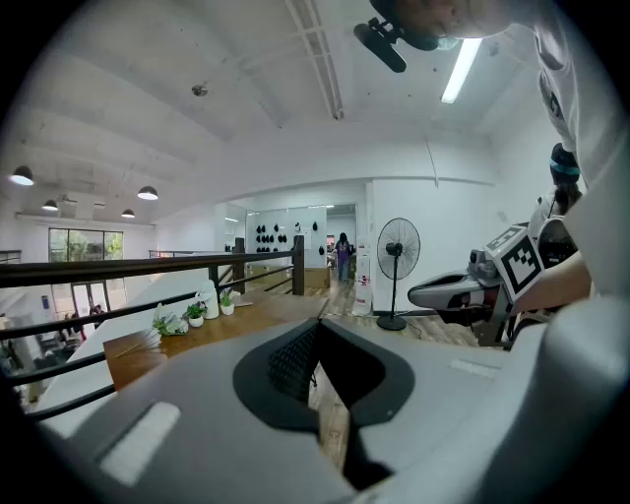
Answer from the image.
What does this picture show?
It shows a fisheye view over a grey gripper in a bright, white-walled upper-level space with railings, a standing fan and people nearby.
At what distance from the camera does the point near (227,320) appear, in metres? Answer in JSON.
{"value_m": 0.60}
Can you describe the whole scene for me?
A grey gripper with dark textured jaws fills the foreground of a wide, round-edged view of a white indoor space. Small potted plants sit on a brown wooden surface beside a dark railing on the left, with a lower area and windows beyond it. A black standing fan is near the white wall, a person stands in the background by a display of dark items, and someone at the right is close to a device bearing a black-and-white square marker.
How far does the camera sit from the spot at pixel (429,200), in metres? Answer in JSON.
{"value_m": 1.93}
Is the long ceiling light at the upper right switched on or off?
The long ceiling light is switched on.
